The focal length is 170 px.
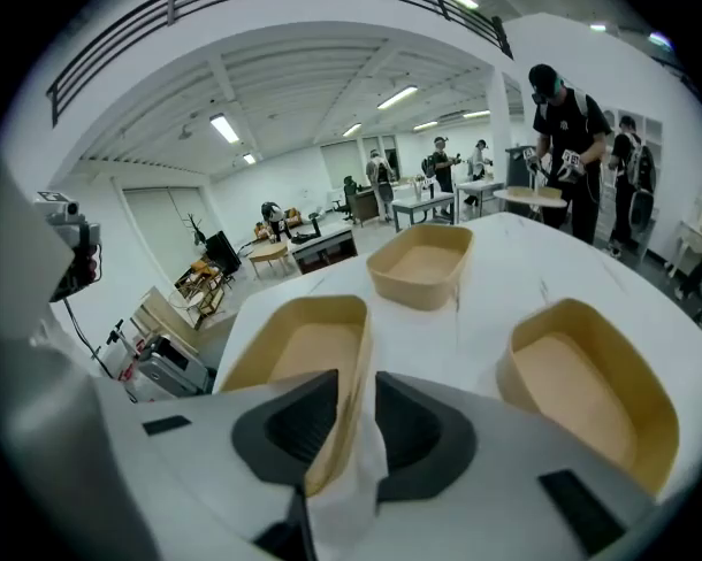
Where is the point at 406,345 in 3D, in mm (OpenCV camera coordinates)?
(55, 65, 161)

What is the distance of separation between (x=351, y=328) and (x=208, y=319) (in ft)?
10.692

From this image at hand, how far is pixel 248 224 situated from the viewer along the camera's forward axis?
5.319m

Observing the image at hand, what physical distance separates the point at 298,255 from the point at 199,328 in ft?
7.456

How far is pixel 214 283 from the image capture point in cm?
326.6

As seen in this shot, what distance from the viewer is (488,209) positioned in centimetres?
220.8

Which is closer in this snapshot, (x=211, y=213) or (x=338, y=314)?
(x=338, y=314)

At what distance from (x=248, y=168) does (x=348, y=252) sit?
525.2cm

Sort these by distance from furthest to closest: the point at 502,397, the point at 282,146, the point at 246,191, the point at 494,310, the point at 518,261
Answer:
the point at 246,191
the point at 282,146
the point at 518,261
the point at 494,310
the point at 502,397

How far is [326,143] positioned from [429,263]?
6444 mm

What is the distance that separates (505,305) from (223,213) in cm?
686.8

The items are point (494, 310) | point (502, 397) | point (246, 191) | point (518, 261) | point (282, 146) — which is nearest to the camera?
point (502, 397)

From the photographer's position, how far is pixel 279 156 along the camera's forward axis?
15.243 ft

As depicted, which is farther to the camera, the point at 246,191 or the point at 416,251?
the point at 246,191

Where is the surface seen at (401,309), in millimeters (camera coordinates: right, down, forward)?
(60, 35, 201)

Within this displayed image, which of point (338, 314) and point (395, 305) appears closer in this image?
point (338, 314)

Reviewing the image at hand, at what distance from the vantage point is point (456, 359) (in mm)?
132

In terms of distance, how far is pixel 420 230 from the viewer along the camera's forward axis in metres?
0.283

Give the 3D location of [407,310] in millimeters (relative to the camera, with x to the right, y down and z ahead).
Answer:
(67, 36, 196)

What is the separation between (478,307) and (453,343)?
2.34 inches

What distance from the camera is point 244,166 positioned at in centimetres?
443.6

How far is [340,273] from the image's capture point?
0.306 m

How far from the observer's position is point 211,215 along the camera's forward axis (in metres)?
4.477
